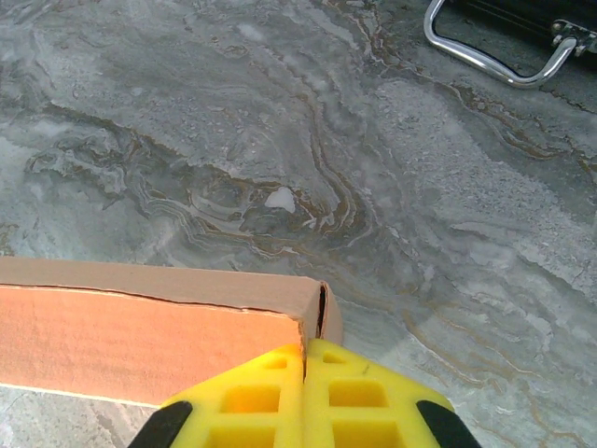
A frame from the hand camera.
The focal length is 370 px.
Q: Estimate depth: pixel (53, 71). Answer in cm. Roughly is fine. Digits only.
A: 35
Q: Report the point-to-point distance between pixel (465, 138) and pixel (165, 315). Answer in cm. Roughly is fine. Digits only.
A: 22
Q: Straight-line distance, pixel (329, 152) to pixel (53, 71) in cm? Roughly is fine. Digits only.
A: 29
Q: How distant is pixel (488, 250) from pixel (498, 170) in cm? Roughly is fine. Digits only.
A: 6
Q: Need to know how much deeper pixel (498, 170) is than pixel (165, 315). Answer in cm. Roughly is fine. Digits only.
A: 13
Q: Please report the distance between the lens and pixel (465, 138). Answer in cm. Roughly is fine. Digits only.
A: 24
